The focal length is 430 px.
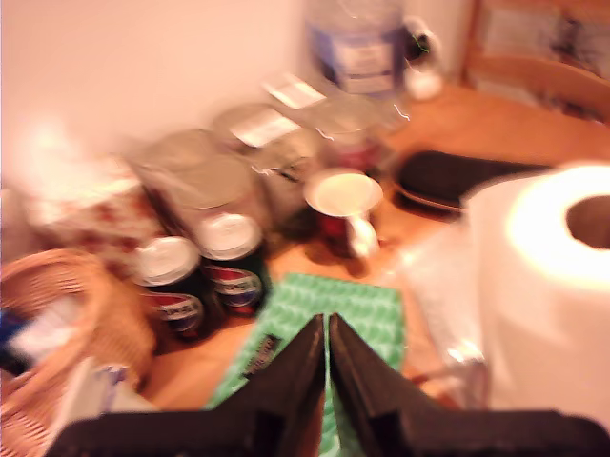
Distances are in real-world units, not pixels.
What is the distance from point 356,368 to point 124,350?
37.0 cm

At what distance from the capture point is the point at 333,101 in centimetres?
61.0

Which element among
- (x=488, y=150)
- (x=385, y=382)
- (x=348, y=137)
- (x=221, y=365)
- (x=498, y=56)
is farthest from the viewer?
(x=498, y=56)

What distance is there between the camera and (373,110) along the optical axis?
57.5 cm

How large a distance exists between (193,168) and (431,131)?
41.1 cm

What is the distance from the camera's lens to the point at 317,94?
24.85 inches

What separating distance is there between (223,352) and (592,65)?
754mm

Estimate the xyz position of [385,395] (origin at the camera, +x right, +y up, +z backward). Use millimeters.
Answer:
(14, -32, -85)

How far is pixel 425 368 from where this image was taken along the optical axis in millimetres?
423

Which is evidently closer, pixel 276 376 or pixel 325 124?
pixel 276 376

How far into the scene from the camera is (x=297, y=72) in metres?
0.72

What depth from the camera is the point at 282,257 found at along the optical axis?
567 millimetres

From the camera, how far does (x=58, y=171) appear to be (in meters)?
0.51

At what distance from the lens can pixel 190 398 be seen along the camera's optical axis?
43.6cm

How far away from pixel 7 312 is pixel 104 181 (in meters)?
0.18

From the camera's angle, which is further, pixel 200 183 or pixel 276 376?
pixel 200 183

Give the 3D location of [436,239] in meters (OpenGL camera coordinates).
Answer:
(0.157, -0.007, -0.544)

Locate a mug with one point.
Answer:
(343, 204)
